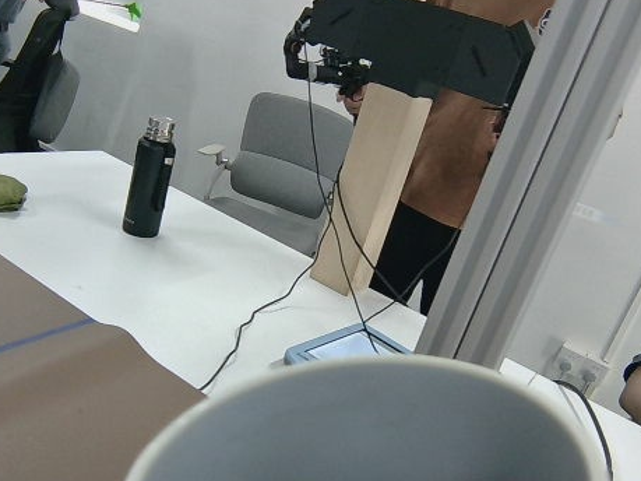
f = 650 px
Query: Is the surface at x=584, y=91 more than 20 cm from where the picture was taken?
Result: Yes.
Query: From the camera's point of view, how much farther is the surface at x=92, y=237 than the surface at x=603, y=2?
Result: Approximately 78.3 cm.
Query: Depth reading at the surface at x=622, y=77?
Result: Approximately 39.8 cm.
